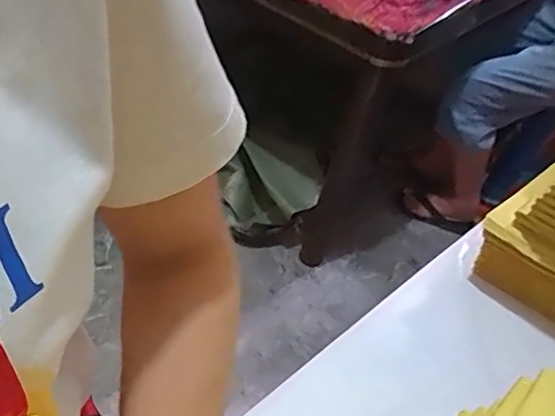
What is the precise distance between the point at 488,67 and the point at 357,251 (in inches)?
23.66

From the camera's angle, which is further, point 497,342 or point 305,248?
point 305,248

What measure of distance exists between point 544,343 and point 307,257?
1302 mm

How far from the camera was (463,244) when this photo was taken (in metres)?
0.573

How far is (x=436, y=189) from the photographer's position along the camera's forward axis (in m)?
2.077

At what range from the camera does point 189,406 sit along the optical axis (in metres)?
0.310

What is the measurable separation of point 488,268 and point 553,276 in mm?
64

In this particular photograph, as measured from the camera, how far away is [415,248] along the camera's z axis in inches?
76.51

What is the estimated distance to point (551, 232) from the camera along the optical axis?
1.726ft

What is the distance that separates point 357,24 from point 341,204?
688 millimetres

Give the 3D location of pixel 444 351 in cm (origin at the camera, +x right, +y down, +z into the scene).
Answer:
(13.6, 12.2, 51.7)

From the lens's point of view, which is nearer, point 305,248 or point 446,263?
point 446,263

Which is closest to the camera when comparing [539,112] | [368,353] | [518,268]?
[368,353]

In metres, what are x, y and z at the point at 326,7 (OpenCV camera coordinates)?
(0.094, -0.422, 1.333)

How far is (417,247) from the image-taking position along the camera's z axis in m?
1.943

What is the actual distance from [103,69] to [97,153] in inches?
1.16

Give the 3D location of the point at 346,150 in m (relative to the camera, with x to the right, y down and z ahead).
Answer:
(0.197, -0.169, 1.883)

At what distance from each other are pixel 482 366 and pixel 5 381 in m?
0.442

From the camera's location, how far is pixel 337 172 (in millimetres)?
1884

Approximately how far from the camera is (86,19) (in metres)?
0.191

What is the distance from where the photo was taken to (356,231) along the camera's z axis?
73.31 inches

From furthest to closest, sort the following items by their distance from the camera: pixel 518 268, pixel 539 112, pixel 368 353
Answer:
1. pixel 539 112
2. pixel 518 268
3. pixel 368 353
